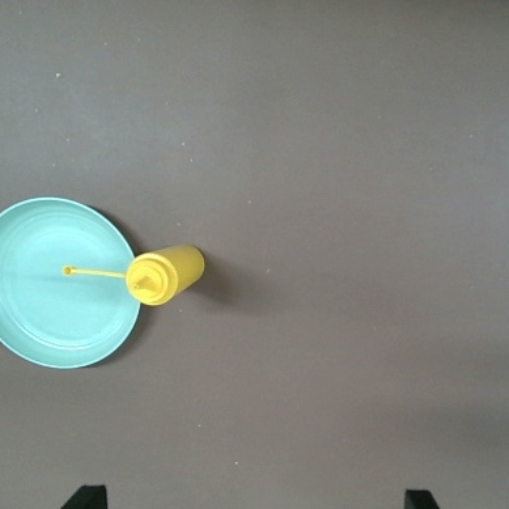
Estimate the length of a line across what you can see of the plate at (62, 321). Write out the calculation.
Actual size ≈ 20.0 cm
Edges: (43, 197), (65, 368)
Apparent size = √((65 − 43)² + (368 − 197)²) = 172 px
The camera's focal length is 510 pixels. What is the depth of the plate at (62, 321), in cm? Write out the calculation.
Distance = focal length × actual size ÷ apparent size = 510 × 20.0 ÷ 172 = 59.3 cm
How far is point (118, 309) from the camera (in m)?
0.598
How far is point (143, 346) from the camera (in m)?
0.617
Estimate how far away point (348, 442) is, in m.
0.632
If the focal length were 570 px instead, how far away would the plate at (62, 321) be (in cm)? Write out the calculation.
Distance = focal length × actual size ÷ apparent size = 570 × 20.0 ÷ 172 = 66.3 cm
